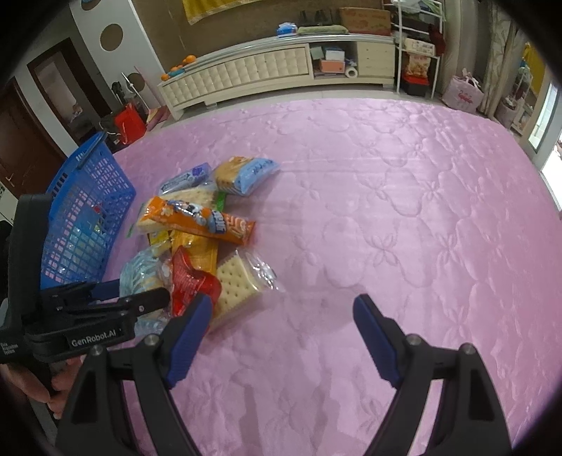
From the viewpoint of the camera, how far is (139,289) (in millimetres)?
163

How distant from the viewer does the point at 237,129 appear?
1.082ft

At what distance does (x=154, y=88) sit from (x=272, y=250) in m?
2.19

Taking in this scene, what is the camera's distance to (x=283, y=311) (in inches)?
6.91

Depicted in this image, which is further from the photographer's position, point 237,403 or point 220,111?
point 220,111

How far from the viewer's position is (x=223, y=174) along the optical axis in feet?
0.77

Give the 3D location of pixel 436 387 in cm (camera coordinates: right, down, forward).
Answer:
(13.1, 12.6, 11.2)

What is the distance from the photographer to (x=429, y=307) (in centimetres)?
14.9

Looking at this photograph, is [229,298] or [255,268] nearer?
[229,298]

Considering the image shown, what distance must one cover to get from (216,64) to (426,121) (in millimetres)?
1424

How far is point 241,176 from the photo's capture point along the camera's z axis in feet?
0.72

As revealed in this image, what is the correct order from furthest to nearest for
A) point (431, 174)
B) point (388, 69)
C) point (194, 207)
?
point (388, 69), point (431, 174), point (194, 207)

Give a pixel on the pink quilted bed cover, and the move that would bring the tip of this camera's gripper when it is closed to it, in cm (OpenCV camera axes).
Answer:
(404,217), offset (12.4, -5.8, 6.6)

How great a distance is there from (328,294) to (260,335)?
0.07m

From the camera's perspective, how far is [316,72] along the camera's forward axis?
113.2 centimetres

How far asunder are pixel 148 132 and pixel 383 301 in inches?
83.74

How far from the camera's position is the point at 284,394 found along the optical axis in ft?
0.46

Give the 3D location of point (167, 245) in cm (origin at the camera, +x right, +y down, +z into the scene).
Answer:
(-13.1, 0.8, 22.1)
